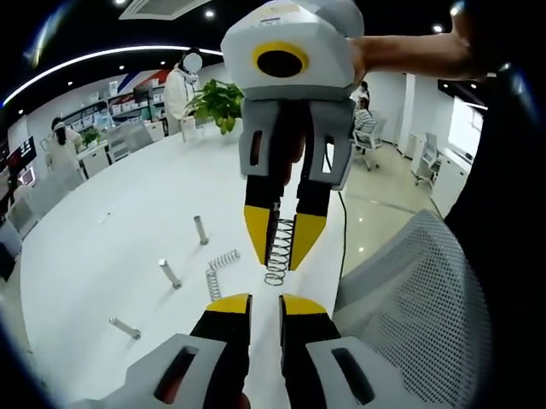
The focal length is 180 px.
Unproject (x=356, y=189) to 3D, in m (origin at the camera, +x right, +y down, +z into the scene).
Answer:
(1.135, -0.300, 2.132)

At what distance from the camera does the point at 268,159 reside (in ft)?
0.404

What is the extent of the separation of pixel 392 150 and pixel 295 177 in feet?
16.886

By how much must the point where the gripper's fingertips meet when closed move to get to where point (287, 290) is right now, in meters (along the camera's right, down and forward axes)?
(0.023, 0.053, 0.125)

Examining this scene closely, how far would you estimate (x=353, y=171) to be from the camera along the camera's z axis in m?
2.579

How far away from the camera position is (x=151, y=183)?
51.0cm

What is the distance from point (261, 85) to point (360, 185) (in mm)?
2488

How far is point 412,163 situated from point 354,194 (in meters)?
2.046

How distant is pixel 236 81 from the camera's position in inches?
3.57

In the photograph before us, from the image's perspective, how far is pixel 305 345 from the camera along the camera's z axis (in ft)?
0.177

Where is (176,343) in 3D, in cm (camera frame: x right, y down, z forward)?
(-3.4, 4.9, 4.7)

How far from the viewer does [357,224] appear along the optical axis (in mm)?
1599

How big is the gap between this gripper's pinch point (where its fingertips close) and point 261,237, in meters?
0.044

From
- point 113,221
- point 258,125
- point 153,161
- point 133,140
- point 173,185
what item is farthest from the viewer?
point 133,140

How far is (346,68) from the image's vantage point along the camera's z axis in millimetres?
67

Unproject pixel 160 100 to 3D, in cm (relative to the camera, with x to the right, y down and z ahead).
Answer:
(-314.5, -326.8, 382.4)

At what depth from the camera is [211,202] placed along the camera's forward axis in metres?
0.415

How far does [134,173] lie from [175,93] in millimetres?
973

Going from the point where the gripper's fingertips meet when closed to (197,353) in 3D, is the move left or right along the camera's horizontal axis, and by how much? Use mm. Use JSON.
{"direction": "left", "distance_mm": 28}

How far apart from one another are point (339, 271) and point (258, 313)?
0.145 metres

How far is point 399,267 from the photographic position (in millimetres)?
167

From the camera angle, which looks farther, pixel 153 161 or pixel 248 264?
pixel 153 161

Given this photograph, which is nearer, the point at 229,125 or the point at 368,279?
the point at 368,279

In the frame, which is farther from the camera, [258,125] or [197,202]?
[197,202]

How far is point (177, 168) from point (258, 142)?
0.591 metres

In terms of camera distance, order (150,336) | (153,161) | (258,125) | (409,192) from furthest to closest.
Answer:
1. (409,192)
2. (153,161)
3. (150,336)
4. (258,125)

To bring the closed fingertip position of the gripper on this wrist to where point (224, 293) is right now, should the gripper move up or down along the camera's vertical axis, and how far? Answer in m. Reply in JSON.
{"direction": "down", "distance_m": 0.057}
